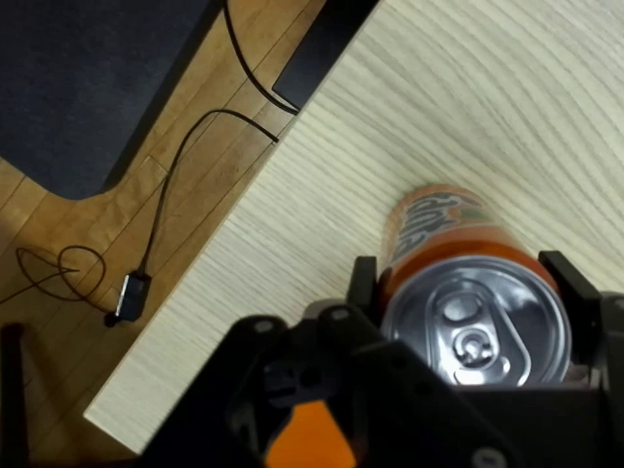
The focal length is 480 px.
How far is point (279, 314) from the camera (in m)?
0.26
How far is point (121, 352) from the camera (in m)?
1.15
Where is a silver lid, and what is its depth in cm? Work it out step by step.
Location: (474, 311)
Edge pixels: (383, 319), (567, 321)
Span in the image = sqrt((567 - 383)^2 + (321 - 319)^2) = 184 px
True span ≈ 5.3 cm
Distance = focal length * true span / span in the image = 480 * 5.3 / 184 = 13.8 cm
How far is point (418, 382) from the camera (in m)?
0.09
